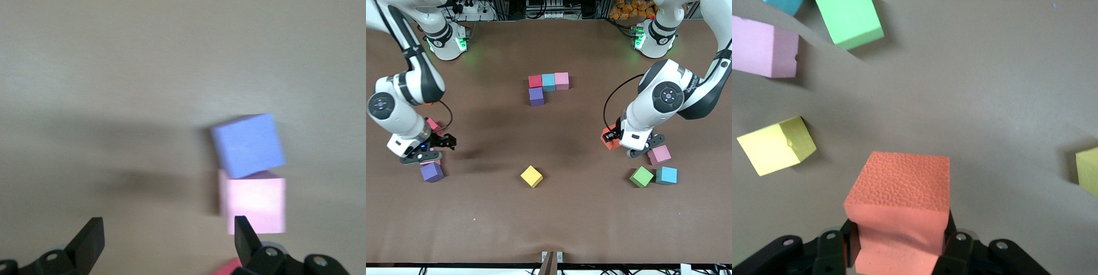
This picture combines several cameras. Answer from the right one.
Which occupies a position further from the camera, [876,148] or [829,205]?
[829,205]

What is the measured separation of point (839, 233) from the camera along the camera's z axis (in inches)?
4.56

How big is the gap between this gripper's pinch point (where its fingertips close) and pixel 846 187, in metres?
0.244

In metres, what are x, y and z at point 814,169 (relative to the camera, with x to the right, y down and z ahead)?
(-0.171, 0.049, 0.370)

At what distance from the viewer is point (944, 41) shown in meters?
0.319

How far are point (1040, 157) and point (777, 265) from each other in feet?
1.283

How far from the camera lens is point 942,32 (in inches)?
12.44

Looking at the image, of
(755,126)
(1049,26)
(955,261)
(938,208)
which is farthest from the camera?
(755,126)

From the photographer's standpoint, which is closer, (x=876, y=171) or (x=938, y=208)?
(x=938, y=208)

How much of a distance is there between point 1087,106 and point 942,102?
0.770 feet

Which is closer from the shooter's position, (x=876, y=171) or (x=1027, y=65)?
(x=876, y=171)

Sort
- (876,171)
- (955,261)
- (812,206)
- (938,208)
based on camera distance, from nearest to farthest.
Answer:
(955,261), (938,208), (876,171), (812,206)

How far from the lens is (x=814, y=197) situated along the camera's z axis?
38.4 cm

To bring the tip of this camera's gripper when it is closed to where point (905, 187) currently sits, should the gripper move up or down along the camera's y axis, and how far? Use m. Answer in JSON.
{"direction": "up", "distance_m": 0.036}

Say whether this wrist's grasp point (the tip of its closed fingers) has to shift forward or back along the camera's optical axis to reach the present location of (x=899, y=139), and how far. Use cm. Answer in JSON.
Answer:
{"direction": "forward", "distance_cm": 19.5}

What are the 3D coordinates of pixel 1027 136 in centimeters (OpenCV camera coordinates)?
(18.2, -0.5, 36.4)

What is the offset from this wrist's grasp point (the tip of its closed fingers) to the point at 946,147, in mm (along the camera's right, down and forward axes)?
(59, -49, 201)

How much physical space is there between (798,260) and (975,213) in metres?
0.349

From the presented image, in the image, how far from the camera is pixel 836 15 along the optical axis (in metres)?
0.252

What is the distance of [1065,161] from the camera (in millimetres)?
379

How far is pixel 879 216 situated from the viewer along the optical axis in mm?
117

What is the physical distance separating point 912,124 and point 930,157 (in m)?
0.205

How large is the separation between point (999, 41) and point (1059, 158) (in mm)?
221

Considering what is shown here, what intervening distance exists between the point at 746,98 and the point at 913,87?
25.6cm

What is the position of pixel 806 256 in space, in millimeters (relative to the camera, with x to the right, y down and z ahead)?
(-53, 56, 105)

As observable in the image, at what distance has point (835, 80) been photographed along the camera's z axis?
0.331 metres

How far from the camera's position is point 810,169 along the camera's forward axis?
37.0 centimetres
